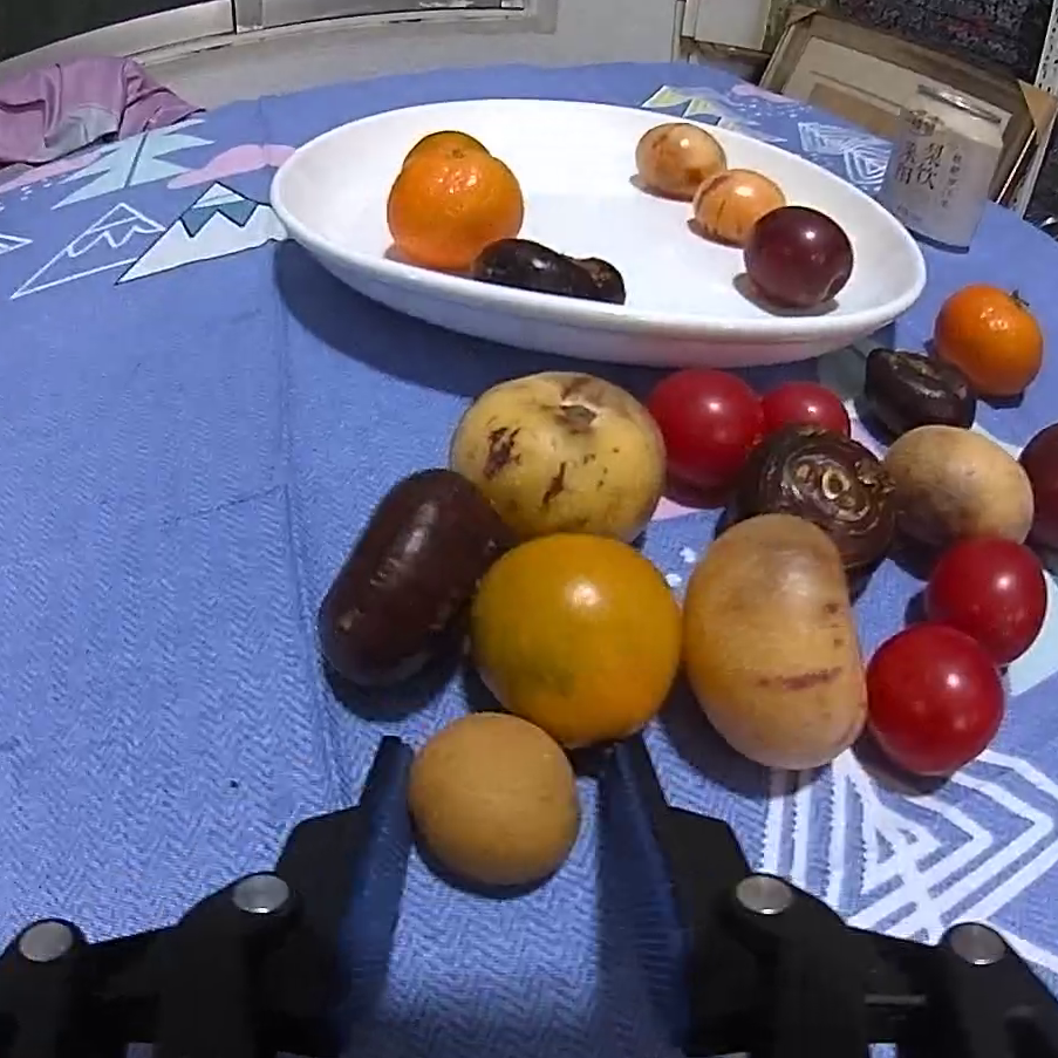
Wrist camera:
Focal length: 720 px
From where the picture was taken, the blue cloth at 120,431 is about 19cm away.
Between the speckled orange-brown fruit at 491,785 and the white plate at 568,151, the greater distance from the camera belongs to the white plate.
